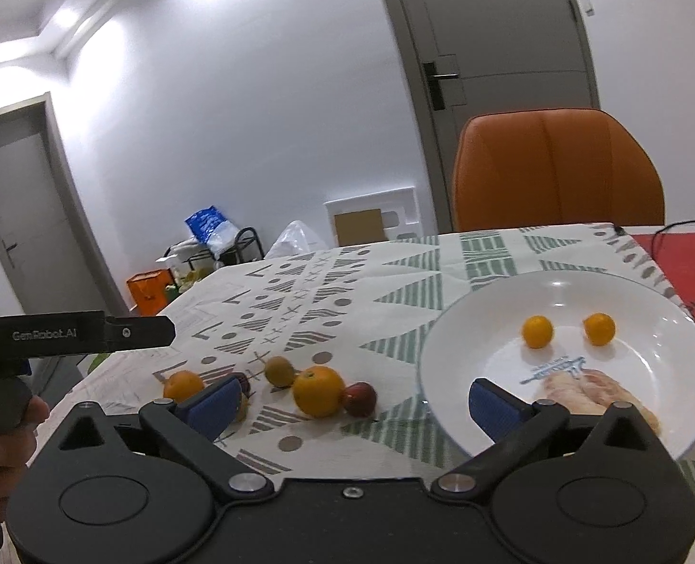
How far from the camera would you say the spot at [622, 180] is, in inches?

21.9

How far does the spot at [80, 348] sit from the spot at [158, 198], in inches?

92.4

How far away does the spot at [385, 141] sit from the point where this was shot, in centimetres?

159.2

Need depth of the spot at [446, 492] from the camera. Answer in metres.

0.052

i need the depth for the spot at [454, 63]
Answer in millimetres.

1322

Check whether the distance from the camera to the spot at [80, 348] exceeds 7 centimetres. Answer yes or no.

Yes.

